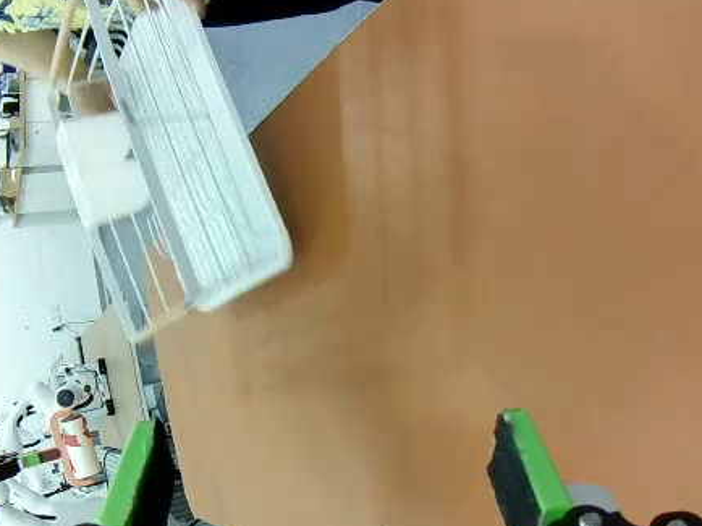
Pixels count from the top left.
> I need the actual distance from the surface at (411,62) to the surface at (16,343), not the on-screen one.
approx 382.1 cm
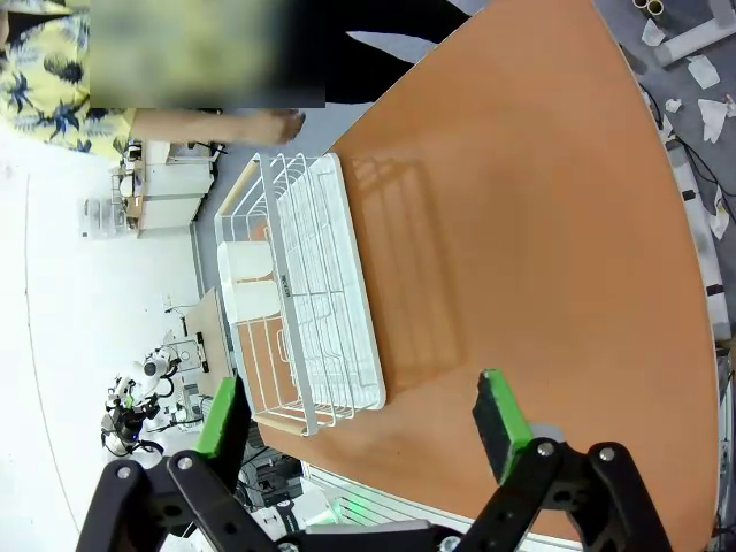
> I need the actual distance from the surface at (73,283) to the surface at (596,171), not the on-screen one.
approx 417.7 cm
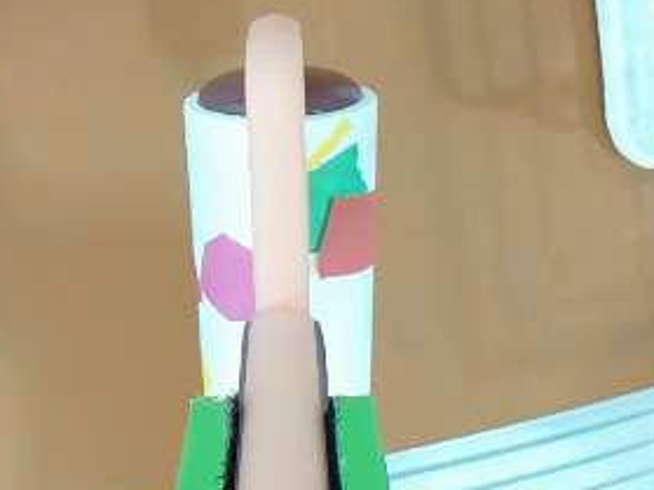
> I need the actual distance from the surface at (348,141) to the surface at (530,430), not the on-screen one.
approx 48.6 cm
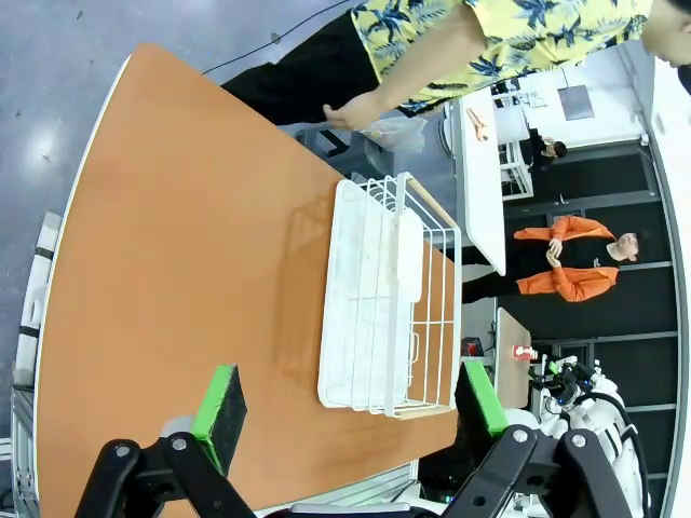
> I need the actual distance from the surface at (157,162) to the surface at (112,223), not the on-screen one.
approx 9.7 cm
